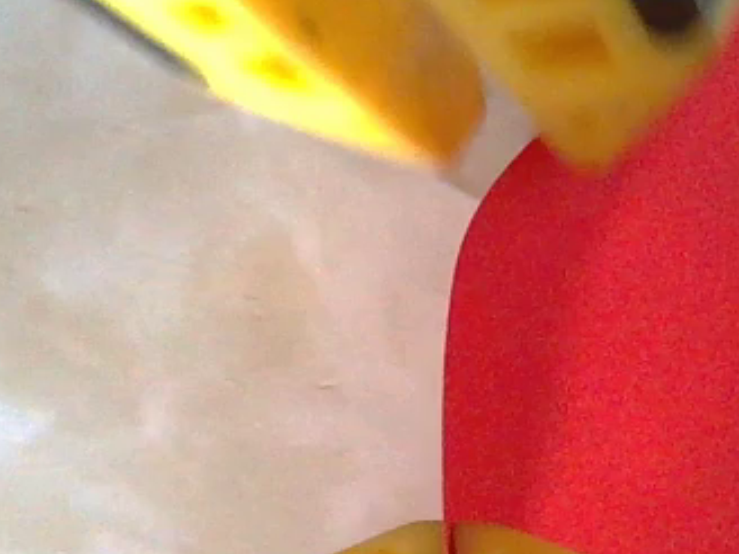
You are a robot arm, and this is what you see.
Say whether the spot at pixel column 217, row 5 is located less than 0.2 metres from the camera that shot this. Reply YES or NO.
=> YES.
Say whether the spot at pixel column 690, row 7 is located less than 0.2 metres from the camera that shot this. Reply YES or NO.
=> YES.
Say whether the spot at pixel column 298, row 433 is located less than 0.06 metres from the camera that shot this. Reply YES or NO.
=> NO.
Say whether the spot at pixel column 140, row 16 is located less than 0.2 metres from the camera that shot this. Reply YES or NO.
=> YES.
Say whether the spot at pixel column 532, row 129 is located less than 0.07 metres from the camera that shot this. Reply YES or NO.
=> NO.
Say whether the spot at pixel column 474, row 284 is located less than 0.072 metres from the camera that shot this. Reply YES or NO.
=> NO.
